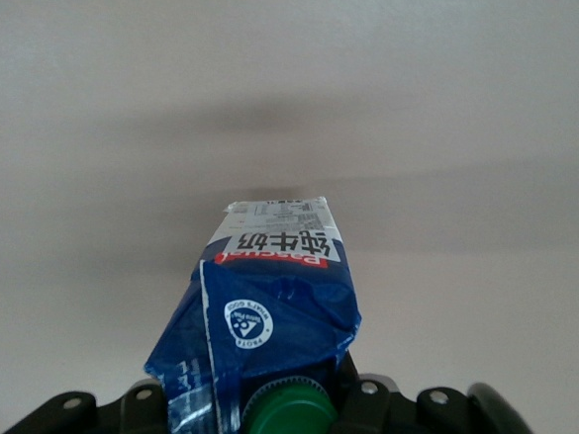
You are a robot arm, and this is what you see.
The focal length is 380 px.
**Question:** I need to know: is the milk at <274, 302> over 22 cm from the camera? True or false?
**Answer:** False

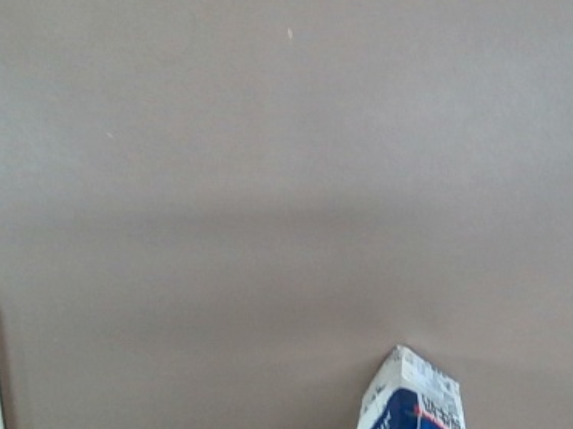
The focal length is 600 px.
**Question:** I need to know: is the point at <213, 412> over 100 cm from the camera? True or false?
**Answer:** False

